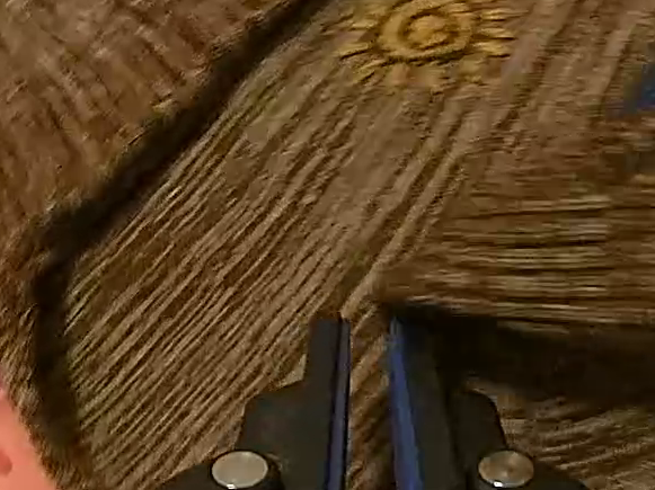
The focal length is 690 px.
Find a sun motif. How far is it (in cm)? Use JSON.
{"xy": [437, 27], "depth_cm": 20.5}
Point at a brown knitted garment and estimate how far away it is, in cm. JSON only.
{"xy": [337, 33], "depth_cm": 21.2}
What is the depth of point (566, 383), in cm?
12.9
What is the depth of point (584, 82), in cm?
18.1
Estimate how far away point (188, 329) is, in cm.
16.0
